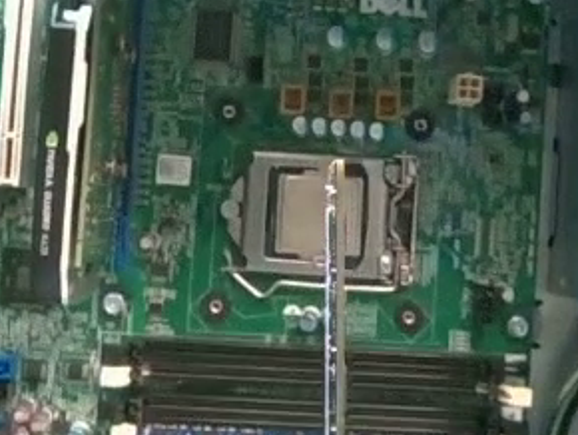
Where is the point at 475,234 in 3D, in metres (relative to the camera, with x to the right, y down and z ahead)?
(0.073, 0.007, 0.312)

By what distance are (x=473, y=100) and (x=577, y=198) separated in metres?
0.054

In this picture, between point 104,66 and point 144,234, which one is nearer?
point 104,66

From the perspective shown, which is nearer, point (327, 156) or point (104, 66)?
point (104, 66)

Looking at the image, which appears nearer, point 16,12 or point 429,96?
point 16,12

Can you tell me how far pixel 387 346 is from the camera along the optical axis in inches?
12.20

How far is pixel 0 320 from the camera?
301 mm

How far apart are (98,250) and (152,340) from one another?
0.057 meters

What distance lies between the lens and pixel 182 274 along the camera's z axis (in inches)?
12.03

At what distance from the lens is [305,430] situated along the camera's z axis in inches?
11.74

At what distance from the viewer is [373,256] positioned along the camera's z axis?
30.4 centimetres

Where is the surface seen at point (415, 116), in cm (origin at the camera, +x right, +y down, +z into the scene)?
(4.9, -3.9, 30.9)

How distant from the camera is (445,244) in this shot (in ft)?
1.021

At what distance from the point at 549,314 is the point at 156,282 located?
159 mm

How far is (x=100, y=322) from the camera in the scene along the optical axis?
0.304 meters

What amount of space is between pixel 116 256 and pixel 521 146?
0.538 ft

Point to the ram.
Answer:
[331, 338]

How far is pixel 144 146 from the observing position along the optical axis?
11.99 inches
